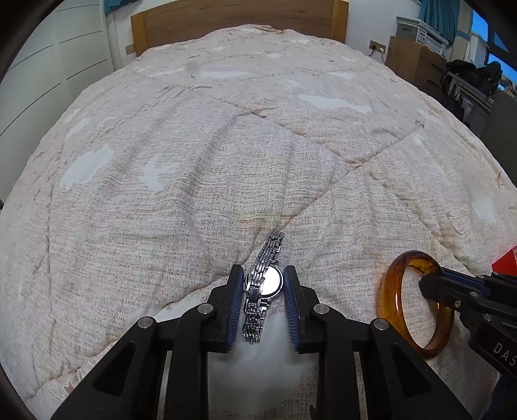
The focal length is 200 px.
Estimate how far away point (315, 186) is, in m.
0.146
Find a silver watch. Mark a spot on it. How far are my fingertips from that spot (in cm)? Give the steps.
Where the fingertips would meet: at (262, 271), depth ≈ 13.1 cm
Silver watch: at (264, 280), depth ≈ 10.5 cm
Forward = object depth − fingertip depth = 10.5 − 13.1 = -2.6 cm
Right of the fingertips ≈ 0.1 cm
Down from the fingertips ≈ -0.2 cm
Total distance = √(forward² + right² + down²) = √((-2.6)² + 0.1² + (-0.2)²) = 2.6 cm
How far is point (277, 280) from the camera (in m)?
0.105
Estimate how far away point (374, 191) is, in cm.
14.5
